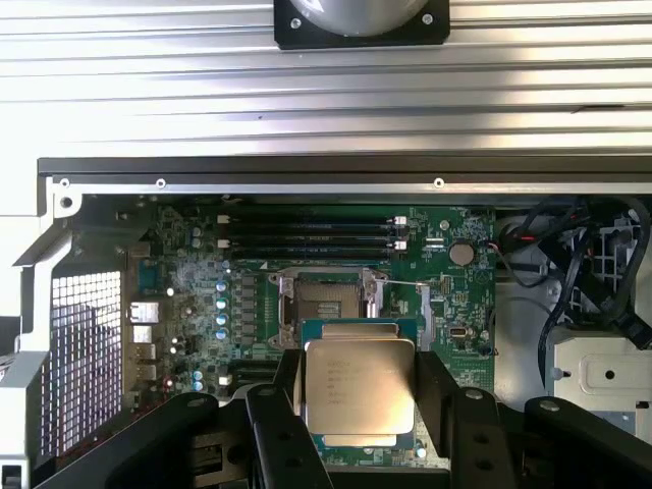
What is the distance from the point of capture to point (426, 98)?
368 millimetres

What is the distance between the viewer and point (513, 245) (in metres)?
0.346

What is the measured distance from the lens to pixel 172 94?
0.377 m

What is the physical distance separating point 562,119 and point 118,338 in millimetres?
425

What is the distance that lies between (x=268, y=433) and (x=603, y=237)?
0.305 metres

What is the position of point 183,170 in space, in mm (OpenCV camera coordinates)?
(-69, -38, 196)

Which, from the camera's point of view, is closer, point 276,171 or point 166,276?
point 276,171

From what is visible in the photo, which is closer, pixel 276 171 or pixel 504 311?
pixel 276 171

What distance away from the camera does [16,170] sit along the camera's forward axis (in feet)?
1.275

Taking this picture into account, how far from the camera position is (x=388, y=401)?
0.462ft

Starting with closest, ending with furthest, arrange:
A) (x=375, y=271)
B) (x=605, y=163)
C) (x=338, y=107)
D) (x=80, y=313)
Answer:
(x=605, y=163) → (x=80, y=313) → (x=375, y=271) → (x=338, y=107)

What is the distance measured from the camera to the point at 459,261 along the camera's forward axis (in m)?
0.337

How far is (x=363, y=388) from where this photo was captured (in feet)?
0.462

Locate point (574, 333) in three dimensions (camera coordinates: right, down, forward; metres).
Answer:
(0.167, 0.057, 0.266)

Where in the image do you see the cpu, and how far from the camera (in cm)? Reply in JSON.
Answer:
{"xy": [358, 388], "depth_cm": 14.1}

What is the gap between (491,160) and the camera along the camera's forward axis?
0.191 metres

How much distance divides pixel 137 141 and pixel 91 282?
0.555 feet

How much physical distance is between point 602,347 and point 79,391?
34.1 cm
